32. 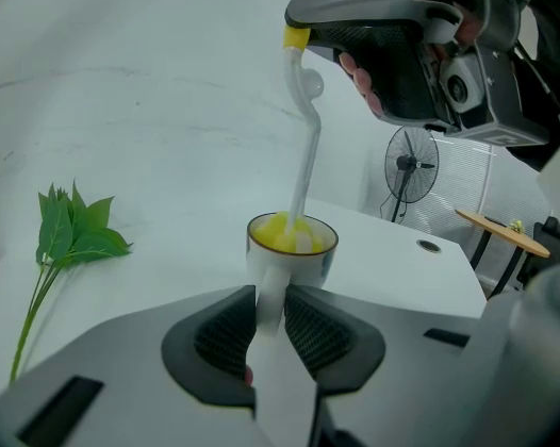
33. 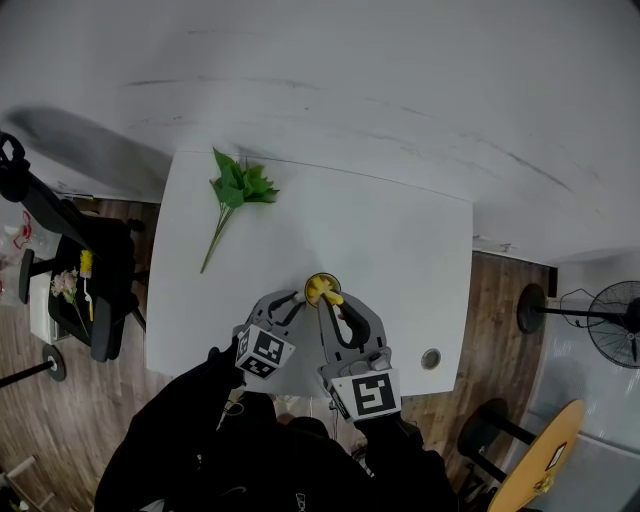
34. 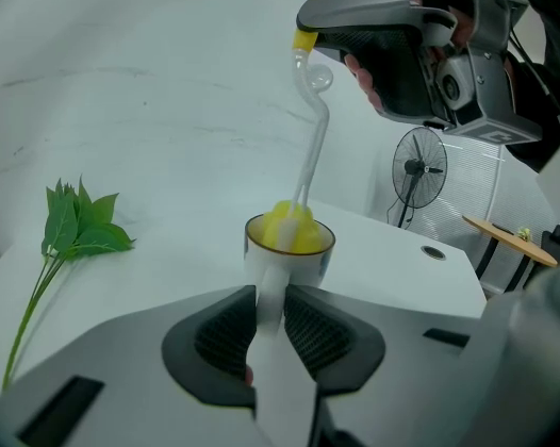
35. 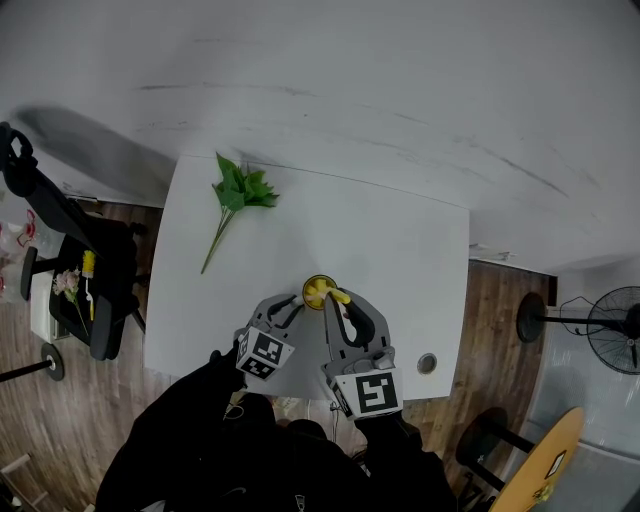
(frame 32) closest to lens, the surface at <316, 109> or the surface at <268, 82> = surface at <268, 82>
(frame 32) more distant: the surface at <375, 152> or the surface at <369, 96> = surface at <375, 152>
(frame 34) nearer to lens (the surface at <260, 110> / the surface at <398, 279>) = surface at <398, 279>
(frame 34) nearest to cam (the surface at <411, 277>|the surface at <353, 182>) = surface at <411, 277>
